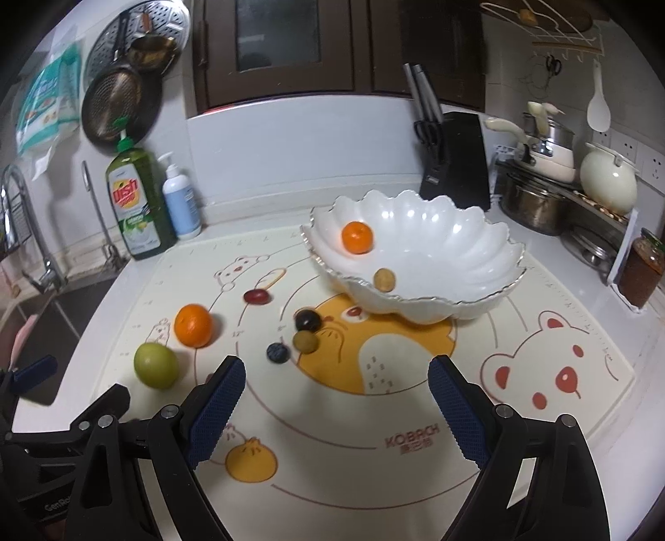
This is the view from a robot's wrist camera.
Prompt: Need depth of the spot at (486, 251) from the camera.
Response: approximately 12.8 inches

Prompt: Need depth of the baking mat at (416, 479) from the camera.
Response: approximately 5.6 inches

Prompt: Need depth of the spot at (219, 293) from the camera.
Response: approximately 12.8 inches

